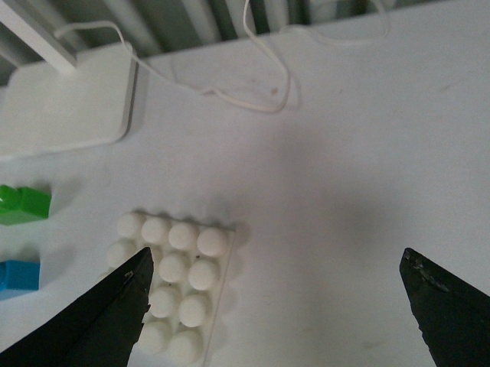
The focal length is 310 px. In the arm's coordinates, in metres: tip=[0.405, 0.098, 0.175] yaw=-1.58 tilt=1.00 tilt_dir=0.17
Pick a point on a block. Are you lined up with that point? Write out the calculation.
Block: pixel (23, 204)
Where the gripper would land, going straight down: (311, 305)
Offset right in the image ≈ -0.316 m
Offset up in the image ≈ 0.108 m
Image right, in the arm's axes = (cos(yaw), sin(yaw)) = (cos(-1.58), sin(-1.58)) = (-0.009, -1.000)
Image up, in the arm's axes = (-sin(yaw), cos(yaw)) = (1.000, -0.009)
Move = offset right * image right + offset up * image up = -0.316 * (-0.009, -1.000) + 0.108 * (1.000, -0.009) = (0.111, 0.315) m
New position = tip + move = (0.405, 0.098) + (0.111, 0.315) = (0.516, 0.413) m
Distance to move = sqrt(0.111^2 + 0.315^2) = 0.334 m
Lined up (within 0.02 m)? 0.334 >= 0.02, so no
